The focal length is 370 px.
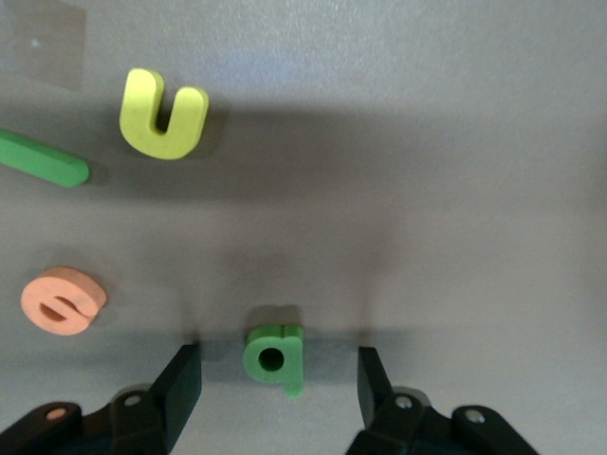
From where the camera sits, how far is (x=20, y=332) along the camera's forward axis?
0.15 metres

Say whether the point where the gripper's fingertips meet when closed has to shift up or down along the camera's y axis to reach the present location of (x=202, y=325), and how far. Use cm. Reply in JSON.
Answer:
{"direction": "up", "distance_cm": 2.1}

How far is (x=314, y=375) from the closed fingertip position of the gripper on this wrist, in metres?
0.02

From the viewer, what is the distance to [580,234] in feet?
0.46

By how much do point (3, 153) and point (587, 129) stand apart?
7.62 inches

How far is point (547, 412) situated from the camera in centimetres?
17.3

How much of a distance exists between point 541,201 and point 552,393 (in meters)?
0.10

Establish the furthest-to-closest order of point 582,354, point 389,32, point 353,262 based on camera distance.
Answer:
point 582,354
point 353,262
point 389,32

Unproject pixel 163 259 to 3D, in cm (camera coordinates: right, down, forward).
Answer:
(-5.3, 1.1, 13.7)

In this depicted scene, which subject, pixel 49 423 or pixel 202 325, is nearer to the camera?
pixel 49 423

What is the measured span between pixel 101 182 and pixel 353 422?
148 millimetres

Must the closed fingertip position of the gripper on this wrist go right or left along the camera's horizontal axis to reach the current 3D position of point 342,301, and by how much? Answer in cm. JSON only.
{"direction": "right", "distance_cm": 2.6}

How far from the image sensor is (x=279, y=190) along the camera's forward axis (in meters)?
0.13

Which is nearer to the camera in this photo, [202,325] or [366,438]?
[366,438]

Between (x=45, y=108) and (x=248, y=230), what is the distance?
76 mm

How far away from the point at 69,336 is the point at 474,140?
0.566 ft

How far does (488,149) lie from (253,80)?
0.273ft

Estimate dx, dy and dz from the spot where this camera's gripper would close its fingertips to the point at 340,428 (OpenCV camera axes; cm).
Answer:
(2.7, 3.5, 0.8)

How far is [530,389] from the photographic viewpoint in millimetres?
168

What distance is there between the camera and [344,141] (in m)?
0.12

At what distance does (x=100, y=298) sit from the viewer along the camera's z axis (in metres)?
0.14

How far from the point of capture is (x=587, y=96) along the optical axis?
12.2 centimetres

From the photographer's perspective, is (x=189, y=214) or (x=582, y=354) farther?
(x=582, y=354)

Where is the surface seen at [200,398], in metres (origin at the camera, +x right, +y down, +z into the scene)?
(-0.047, 0.076, 0.163)

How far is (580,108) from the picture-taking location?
123mm

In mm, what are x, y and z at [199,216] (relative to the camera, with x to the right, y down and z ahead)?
(-38, -4, 132)

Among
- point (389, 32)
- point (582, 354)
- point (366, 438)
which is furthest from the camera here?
point (582, 354)
